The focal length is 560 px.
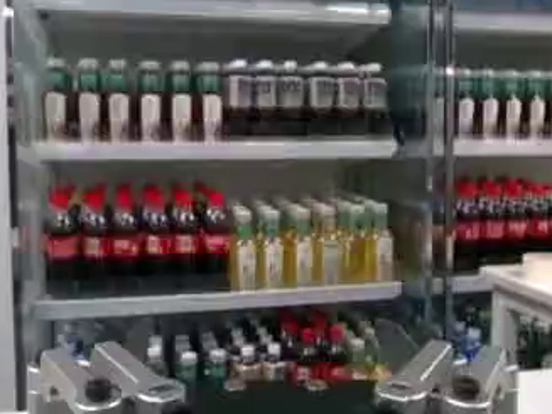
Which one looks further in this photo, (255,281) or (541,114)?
(541,114)

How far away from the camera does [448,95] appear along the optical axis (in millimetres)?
1334

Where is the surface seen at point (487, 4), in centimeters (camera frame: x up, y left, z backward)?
(56.2, -58.0, -157.4)

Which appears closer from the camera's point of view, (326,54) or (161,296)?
(161,296)

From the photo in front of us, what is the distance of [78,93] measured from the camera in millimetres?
1244

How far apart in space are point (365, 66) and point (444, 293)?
0.597 m

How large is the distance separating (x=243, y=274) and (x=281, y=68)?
1.698 ft

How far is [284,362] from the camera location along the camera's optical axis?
4.499 feet

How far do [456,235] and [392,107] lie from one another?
377mm

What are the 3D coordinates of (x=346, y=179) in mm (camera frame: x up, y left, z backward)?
(85, -213, -1746)

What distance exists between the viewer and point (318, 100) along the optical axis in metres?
1.409

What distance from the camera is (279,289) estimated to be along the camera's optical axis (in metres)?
1.349

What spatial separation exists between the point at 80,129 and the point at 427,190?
82.6 centimetres

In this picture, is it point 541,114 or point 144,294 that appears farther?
point 541,114

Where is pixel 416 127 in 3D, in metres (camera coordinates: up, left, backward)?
(0.193, -0.334, -1.375)

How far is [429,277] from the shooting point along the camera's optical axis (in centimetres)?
136.1

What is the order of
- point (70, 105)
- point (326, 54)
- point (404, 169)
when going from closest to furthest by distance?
point (70, 105)
point (404, 169)
point (326, 54)

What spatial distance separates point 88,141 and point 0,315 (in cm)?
85.0

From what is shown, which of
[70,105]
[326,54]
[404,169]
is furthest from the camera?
[326,54]

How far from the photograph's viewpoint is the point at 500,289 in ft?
4.323

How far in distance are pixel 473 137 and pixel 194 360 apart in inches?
37.33

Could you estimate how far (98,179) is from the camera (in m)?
1.547

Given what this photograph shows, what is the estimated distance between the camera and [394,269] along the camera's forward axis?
146.3cm
